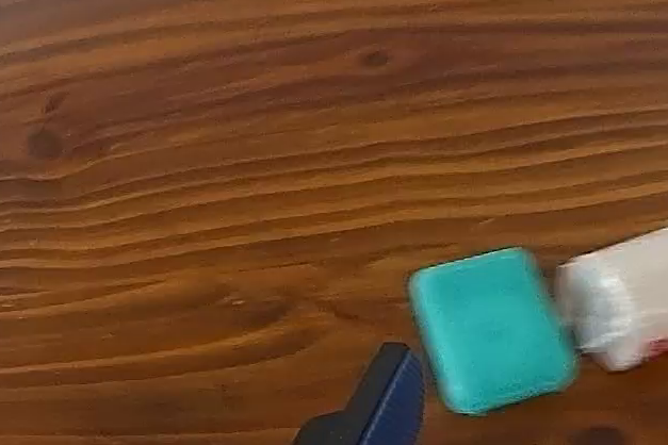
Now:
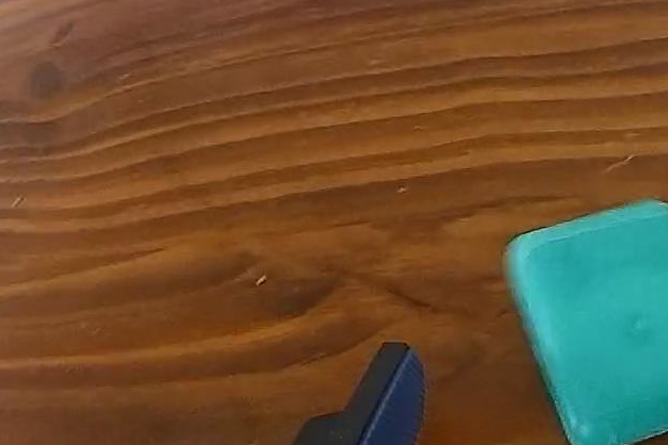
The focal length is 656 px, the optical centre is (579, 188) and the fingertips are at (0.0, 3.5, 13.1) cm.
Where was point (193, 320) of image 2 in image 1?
[185, 332]
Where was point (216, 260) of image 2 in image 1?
[201, 289]
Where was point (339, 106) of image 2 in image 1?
[287, 178]
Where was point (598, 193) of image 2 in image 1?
[474, 241]
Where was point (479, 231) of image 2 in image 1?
[391, 268]
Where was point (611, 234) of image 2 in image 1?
[479, 269]
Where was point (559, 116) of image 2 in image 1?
[448, 186]
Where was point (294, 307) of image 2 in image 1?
[261, 321]
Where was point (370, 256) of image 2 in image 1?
[314, 286]
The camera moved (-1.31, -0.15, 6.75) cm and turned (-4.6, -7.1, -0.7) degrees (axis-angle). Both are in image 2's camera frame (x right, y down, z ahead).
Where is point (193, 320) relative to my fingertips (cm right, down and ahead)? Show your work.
Same point in image 1: (185, 332)
Lens distortion: too large to triangulate
Estimated depth ≈ 13.7 cm
Right of the camera ≈ -9.4 cm
Down from the camera ≈ 3.2 cm
From the fingertips = (right, down, depth) − fingertips = (-9.4, 3.2, 13.7) − (0.0, 3.5, 13.1) = (-9.4, -0.3, 0.6) cm
Is that point where the fingertips would close? no
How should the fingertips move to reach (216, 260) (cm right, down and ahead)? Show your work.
Same point in image 1: (201, 289)
Lens distortion: too large to triangulate
Estimated depth ≈ 14.8 cm
Right of the camera ≈ -9.2 cm
Down from the camera ≈ 1.8 cm
From the fingertips = (right, down, depth) − fingertips = (-9.2, 1.8, 14.8) − (0.0, 3.5, 13.1) = (-9.2, -1.7, 1.7) cm
Is that point where the fingertips would close? no
